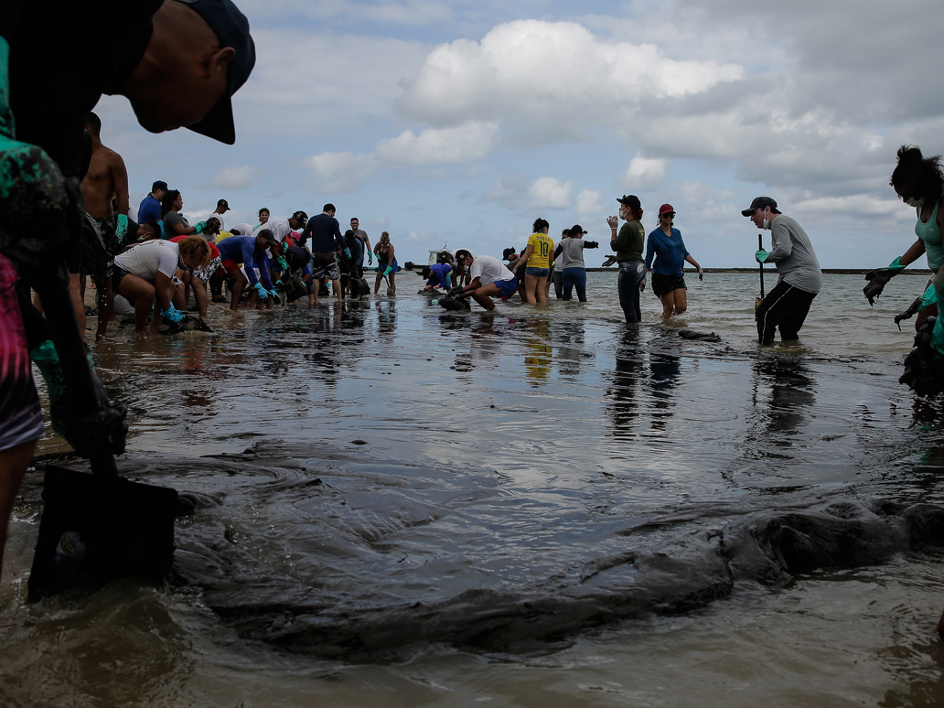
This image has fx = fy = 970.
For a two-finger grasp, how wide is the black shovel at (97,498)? 24cm.
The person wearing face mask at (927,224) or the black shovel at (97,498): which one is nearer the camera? The black shovel.
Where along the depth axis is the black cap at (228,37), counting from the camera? 158cm.
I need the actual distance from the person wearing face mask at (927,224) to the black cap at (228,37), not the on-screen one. 450cm.
